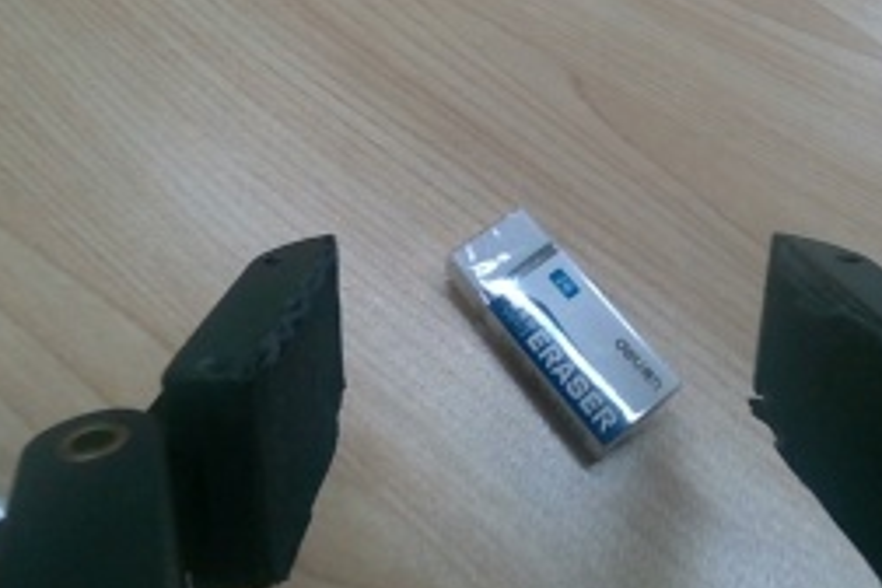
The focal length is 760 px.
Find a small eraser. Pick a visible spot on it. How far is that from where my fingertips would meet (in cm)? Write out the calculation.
Where the fingertips would meet: pixel (545, 288), depth ≈ 11.2 cm
Small eraser: pixel (607, 379), depth ≈ 12.7 cm
Ahead = object depth − fingertip depth = 12.7 − 11.2 = 1.5 cm
Right of the fingertips ≈ 1.1 cm
Down from the fingertips ≈ 1.6 cm
Total distance = √(ahead² + right² + down²) = √(1.5² + 1.1² + 1.6²) = 2.5 cm
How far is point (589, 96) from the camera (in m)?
0.17
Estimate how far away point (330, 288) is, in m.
0.09
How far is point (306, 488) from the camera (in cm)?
8.1
